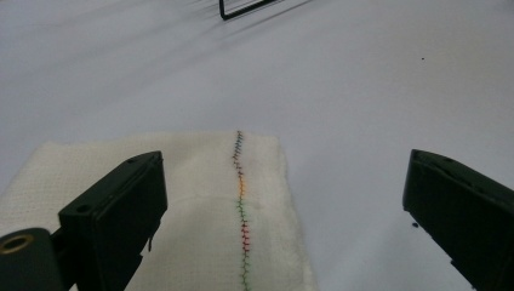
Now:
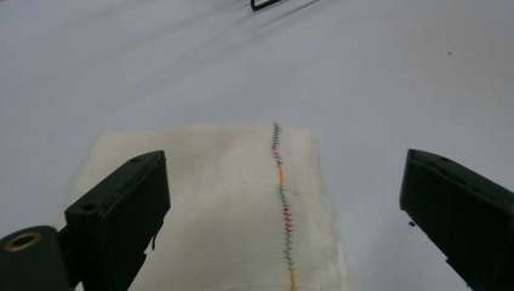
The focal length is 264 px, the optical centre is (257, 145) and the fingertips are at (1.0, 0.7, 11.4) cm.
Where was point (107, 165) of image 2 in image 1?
[41, 181]
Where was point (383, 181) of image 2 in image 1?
[357, 190]
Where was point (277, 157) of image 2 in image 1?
[238, 167]
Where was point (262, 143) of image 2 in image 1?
[222, 153]
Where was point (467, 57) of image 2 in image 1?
[440, 62]
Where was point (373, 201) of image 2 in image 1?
[346, 213]
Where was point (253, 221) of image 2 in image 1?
[206, 240]
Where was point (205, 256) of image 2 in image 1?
[148, 284]
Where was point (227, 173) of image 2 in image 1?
[180, 187]
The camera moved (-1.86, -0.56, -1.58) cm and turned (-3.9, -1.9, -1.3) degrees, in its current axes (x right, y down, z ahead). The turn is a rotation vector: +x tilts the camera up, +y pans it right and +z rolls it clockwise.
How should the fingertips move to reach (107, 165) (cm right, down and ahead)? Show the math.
Match in image 1: (41, 181)
Lens distortion: small
With the camera's turn undone = (41, 181) rotated by (3.9, 1.9, 1.3) degrees = (56, 158)
Shift in x = 56 - 107 = -51 px
Pixels from centre = 56 - 257 = -201 px
Depth = (focal length * move right - pixels from centre * move ahead) / shift = (264 * (-1.86) - (-201) * (-1.58)) / (-51) = (-491.04 - 317.58) / (-51) = -808.62 / (-51) = 15.9 cm
Right of the camera = (x - centre x) * depth / focal length = (107 - 257) * 15.9 / 264 = -9.0 cm
Down from the camera = (y - centre y) * depth / focal length = (165 - 145) * 15.9 / 264 = 1.2 cm
From the fingertips = (right, down, depth) - fingertips = (-9.0, 1.2, 15.9) - (1.0, 0.7, 11.4) = (-10.0, 0.5, 4.5) cm
Would the fingertips close on that exact spot? no
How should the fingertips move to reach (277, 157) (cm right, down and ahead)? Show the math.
Match in image 1: (238, 167)
Lens distortion: small
With the camera's turn undone = (238, 167) rotated by (3.9, 1.9, 1.3) degrees = (247, 149)
Shift in x = 247 - 277 = -30 px
Pixels from centre = 247 - 257 = -10 px
Depth = (focal length * move right - pixels from centre * move ahead) / shift = (264 * (-1.86) - (-10) * (-1.58)) / (-30) = (-491.04 - 15.8) / (-30) = -506.84 / (-30) = 16.9 cm
Right of the camera = (x - centre x) * depth / focal length = (277 - 257) * 16.9 / 264 = 1.3 cm
Down from the camera = (y - centre y) * depth / focal length = (157 - 145) * 16.9 / 264 = 0.8 cm
From the fingertips = (right, down, depth) - fingertips = (1.3, 0.8, 16.9) - (1.0, 0.7, 11.4) = (0.3, 0.1, 5.5) cm
Would the fingertips close on that exact spot? no
